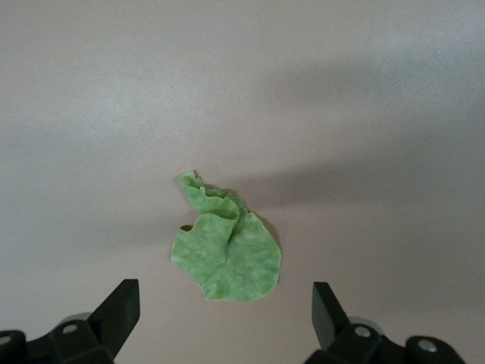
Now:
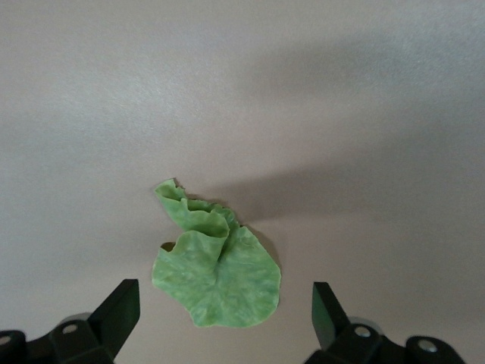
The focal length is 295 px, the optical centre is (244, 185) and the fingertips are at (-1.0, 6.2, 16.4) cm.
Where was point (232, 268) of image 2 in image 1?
[240, 248]
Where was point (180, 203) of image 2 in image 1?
[199, 191]
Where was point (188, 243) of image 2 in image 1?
[204, 223]
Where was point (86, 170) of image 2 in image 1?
[121, 162]
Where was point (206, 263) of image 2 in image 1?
[219, 242]
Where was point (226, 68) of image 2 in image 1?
[240, 81]
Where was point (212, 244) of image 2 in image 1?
[225, 225]
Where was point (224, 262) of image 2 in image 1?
[233, 243]
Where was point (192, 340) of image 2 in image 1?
[203, 312]
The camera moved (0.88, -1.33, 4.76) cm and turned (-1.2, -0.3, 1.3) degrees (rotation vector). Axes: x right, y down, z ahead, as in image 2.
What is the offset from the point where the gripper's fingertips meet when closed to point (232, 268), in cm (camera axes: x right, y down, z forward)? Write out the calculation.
Match in image 1: (240, 248)
Lens distortion: small
Without the rotation = (240, 248) rotated by (1.2, 0.3, -1.3) degrees = (243, 242)
Disparity in y = 242 - 268 = -26 px
Pixels from centre = 242 - 185 = 57 px
Depth = (focal length · move down - pixels from centre · move ahead) / disparity = (295 · (-1.33) - 57 · 4.76) / (-26) = (-392.35 - 271.32) / (-26) = -663.67 / (-26) = 25.5 cm
Right of the camera = (x - centre x) · depth / focal length = (232 - 244) · 25.5 / 295 = -1.0 cm
Down from the camera = (y - centre y) · depth / focal length = (268 - 185) · 25.5 / 295 = 7.2 cm
From the fingertips = (right, down, depth) - fingertips = (-1.0, 7.2, 25.5) - (-1.0, 6.2, 16.4) = (0.0, 1.0, 9.1) cm
Would closing now pinch that exact spot? no
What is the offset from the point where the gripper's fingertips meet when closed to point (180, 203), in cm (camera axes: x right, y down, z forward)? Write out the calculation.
Match in image 1: (199, 191)
Lens distortion: small
Without the rotation = (199, 191) rotated by (1.2, 0.3, -1.3) degrees = (201, 186)
Disparity in x = 201 - 180 = 21 px
Pixels from centre = 201 - 244 = -43 px
Depth = (focal length · move right - pixels from centre · move ahead) / disparity = (295 · 0.88 - (-43) · 4.76) / 21 = (259.6 - (-204.68)) / 21 = 464.28 / 21 = 22.1 cm
Right of the camera = (x - centre x) · depth / focal length = (180 - 244) · 22.1 / 295 = -4.8 cm
Down from the camera = (y - centre y) · depth / focal length = (203 - 185) · 22.1 / 295 = 1.3 cm
From the fingertips = (right, down, depth) - fingertips = (-4.8, 1.3, 22.1) - (-1.0, 6.2, 16.4) = (-3.8, -4.9, 5.7) cm
Would closing now pinch that exact spot? no
